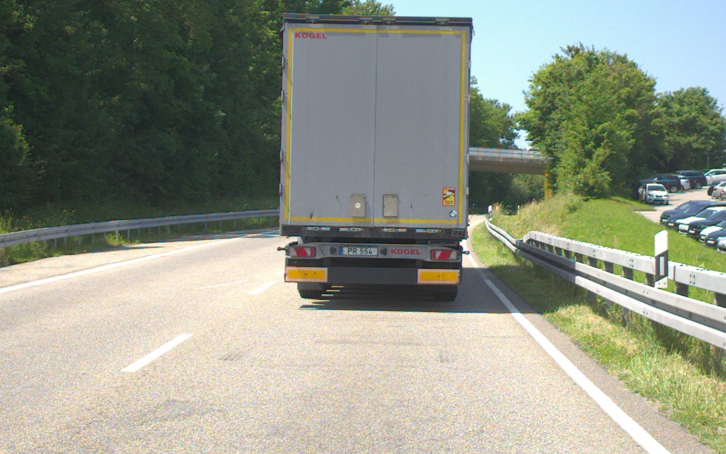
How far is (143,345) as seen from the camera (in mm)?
18663

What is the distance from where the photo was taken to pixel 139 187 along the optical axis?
73738mm

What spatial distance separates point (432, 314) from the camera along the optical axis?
24.1 metres

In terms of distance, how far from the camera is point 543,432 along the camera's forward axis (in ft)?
39.3

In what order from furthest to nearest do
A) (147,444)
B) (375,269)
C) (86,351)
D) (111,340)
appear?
(375,269), (111,340), (86,351), (147,444)

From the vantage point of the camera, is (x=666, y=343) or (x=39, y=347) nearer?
(x=666, y=343)

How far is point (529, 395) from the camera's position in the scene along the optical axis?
14.3 metres

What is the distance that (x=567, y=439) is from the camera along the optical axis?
11552 mm

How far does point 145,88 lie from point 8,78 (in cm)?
1956

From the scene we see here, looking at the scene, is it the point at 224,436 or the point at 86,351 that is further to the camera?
the point at 86,351

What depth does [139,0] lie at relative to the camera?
208ft

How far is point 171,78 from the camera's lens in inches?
2667

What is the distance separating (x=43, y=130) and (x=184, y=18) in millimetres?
12685

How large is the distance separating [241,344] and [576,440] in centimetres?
777

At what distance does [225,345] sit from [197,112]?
62072 millimetres

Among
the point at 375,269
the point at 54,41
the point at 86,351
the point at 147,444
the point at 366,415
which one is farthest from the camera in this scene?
the point at 54,41

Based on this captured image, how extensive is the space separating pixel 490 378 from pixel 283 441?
4.74 m

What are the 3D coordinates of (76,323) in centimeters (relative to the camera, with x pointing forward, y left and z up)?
(2160, 357, -119)

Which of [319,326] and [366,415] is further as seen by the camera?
[319,326]

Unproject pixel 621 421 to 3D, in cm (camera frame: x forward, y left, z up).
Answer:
(1259, -188, -141)

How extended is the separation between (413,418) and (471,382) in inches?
114

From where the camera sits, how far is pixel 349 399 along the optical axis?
45.7 ft

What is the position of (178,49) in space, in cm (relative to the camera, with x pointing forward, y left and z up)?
(6698, 712, 682)
